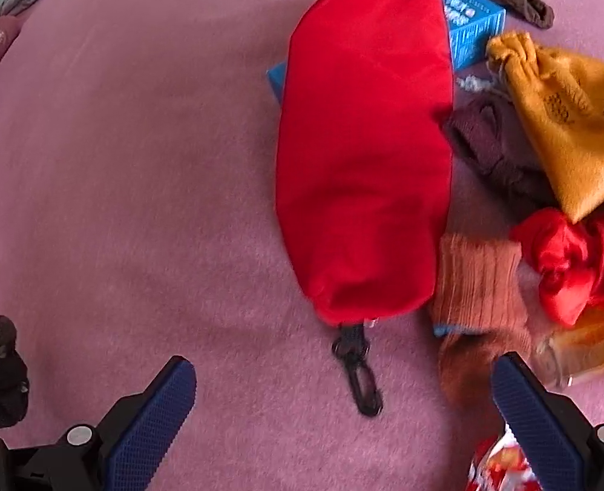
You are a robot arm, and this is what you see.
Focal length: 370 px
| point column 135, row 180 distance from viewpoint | 0.269 meters |
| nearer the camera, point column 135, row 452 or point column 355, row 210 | point column 135, row 452 |
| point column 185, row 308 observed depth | 0.219 meters |
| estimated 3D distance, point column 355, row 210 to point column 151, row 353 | 0.150 meters |
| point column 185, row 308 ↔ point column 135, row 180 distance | 0.118 meters |
